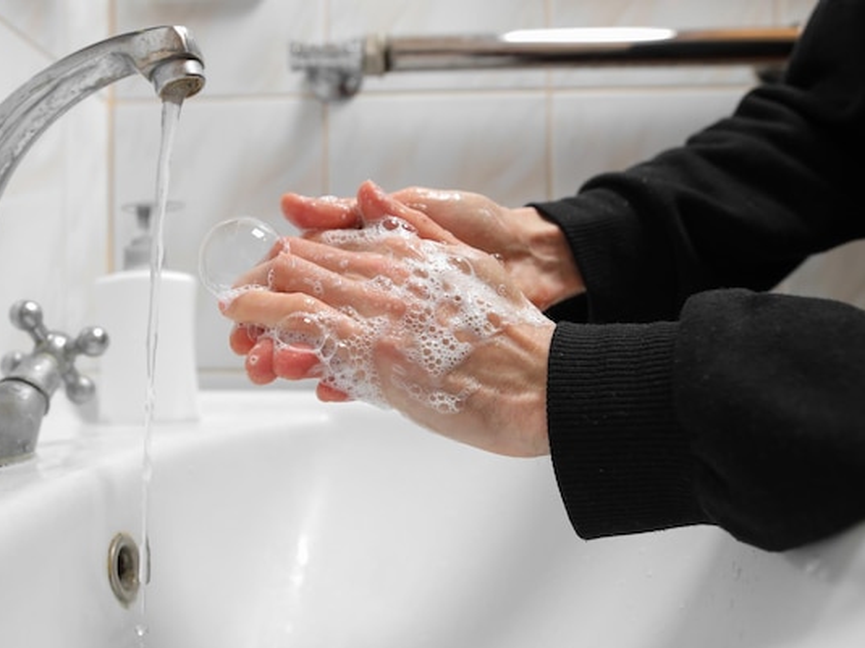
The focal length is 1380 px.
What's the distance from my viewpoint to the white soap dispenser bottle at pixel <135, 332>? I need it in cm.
99.3 centimetres
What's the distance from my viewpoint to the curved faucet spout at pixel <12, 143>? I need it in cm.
74.3 centimetres
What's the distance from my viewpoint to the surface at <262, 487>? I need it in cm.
93.8 centimetres
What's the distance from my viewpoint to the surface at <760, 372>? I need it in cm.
59.5 centimetres
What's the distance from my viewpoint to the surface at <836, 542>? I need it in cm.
57.9 centimetres
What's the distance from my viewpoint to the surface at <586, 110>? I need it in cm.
121.1 centimetres
